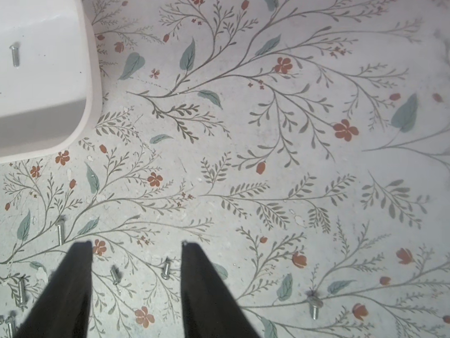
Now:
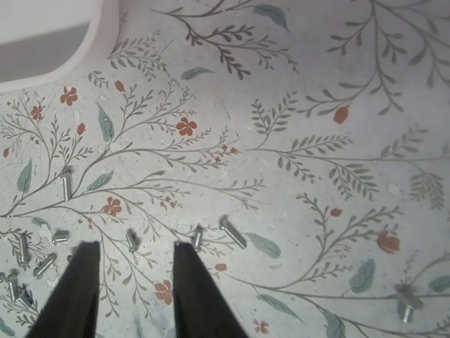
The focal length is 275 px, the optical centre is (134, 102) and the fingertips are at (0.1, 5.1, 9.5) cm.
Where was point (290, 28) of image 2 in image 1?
[223, 106]
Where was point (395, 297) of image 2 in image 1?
[307, 301]
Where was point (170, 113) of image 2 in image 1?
[142, 169]
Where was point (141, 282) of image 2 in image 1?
[123, 311]
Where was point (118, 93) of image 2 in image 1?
[102, 154]
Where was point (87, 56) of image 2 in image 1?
[84, 128]
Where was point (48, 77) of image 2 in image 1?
[53, 150]
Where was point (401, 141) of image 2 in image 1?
[300, 185]
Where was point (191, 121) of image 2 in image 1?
[158, 175]
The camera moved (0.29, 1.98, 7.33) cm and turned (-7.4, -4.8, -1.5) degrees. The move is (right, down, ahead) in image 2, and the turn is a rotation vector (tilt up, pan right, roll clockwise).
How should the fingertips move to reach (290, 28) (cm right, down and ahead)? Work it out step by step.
Match in image 1: (223, 106)
Lens distortion: small, but non-square pixels can throw off triangulation
Depth ≈ 19.2 cm
Right of the camera ≈ 10.9 cm
Down from the camera ≈ -4.9 cm
Offset = (right, down, depth) - fingertips = (10.9, -4.9, 19.2) - (0.1, 5.1, 9.5) = (10.8, -10.0, 9.7) cm
If I closed now, would that point be between the fingertips? no
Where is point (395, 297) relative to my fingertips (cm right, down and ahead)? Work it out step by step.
Match in image 1: (307, 301)
Lens distortion: small
With the camera's turn undone = (307, 301) rotated by (7.4, 4.8, 1.5) degrees = (320, 265)
Disparity in x = 320 - 395 = -75 px
Pixels from centre = 320 - 134 = 186 px
Depth = (focal length × move right - pixels from centre × move ahead) / disparity = (275 × 0.29 - 186 × 7.33) / (-75) = (79.75 - 1363.38) / (-75) = -1283.63 / (-75) = 17.1 cm
Right of the camera ≈ 16.3 cm
Down from the camera ≈ 11.3 cm
Offset = (right, down, depth) - fingertips = (16.3, 11.3, 17.1) - (0.1, 5.1, 9.5) = (16.2, 6.2, 7.6) cm
If I closed now, would that point be between the fingertips? no
